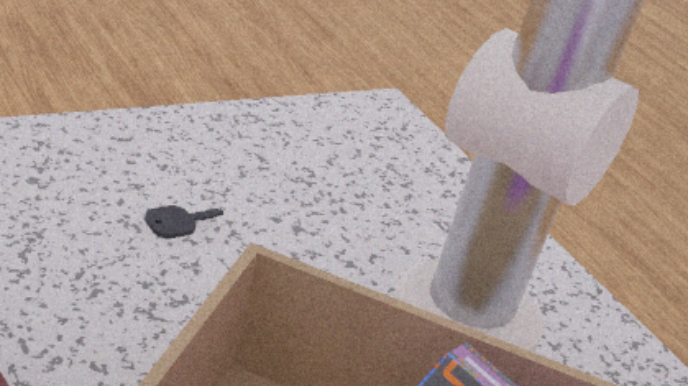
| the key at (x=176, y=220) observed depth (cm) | 64.0 |
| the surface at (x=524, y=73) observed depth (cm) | 50.0 |
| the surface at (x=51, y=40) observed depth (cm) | 255.9 |
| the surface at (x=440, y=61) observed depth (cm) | 292.4 |
